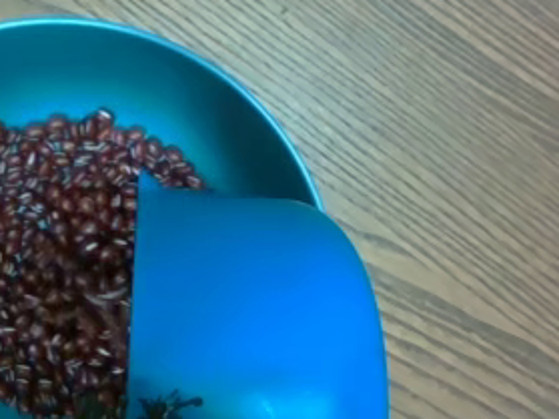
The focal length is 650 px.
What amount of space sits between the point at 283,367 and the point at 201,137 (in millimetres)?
141

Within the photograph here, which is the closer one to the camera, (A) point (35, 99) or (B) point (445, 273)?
(A) point (35, 99)

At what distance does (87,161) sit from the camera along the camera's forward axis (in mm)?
236

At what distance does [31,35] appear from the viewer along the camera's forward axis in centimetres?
17.9

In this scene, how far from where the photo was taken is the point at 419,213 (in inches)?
12.68

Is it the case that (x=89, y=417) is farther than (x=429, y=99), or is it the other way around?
(x=429, y=99)

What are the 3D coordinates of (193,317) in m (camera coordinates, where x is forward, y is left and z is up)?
(0.111, 0.015, -0.018)

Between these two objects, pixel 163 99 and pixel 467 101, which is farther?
pixel 467 101

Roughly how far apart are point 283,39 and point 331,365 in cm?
21.3

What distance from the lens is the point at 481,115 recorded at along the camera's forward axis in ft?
1.073

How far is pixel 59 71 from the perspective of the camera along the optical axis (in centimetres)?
21.3

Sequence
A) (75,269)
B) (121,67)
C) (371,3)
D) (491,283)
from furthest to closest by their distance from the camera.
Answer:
1. (491,283)
2. (371,3)
3. (75,269)
4. (121,67)

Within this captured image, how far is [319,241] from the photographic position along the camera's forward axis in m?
0.131

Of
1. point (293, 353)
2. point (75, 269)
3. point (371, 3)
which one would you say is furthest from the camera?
point (371, 3)

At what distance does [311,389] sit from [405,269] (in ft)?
0.713

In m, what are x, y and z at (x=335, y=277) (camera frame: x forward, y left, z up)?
(0.125, -0.010, -0.013)

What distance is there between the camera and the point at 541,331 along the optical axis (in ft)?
1.122

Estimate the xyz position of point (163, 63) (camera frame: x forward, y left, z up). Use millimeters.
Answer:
(197, 36, 45)

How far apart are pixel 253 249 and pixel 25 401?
16.2 centimetres

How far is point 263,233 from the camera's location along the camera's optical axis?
0.129 meters

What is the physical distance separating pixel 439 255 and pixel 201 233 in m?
0.220

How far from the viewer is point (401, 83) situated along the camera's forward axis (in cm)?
31.6

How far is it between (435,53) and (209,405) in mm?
252
